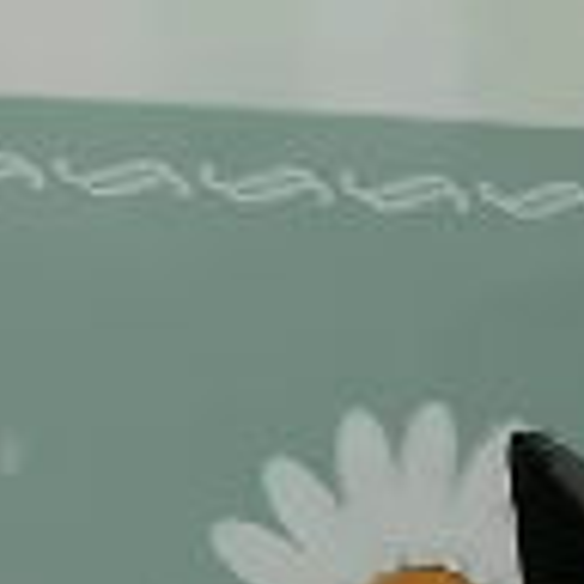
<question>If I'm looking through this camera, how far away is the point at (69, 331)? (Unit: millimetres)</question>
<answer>roughly 348 mm</answer>
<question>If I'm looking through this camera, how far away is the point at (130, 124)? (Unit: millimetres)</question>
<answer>roughly 346 mm</answer>
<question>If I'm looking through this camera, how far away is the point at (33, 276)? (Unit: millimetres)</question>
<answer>roughly 345 mm</answer>
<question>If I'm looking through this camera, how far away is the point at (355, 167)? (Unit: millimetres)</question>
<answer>roughly 355 mm</answer>
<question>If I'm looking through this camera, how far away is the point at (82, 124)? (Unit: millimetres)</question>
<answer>roughly 344 mm</answer>
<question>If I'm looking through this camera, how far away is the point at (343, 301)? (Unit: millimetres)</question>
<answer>roughly 358 mm</answer>
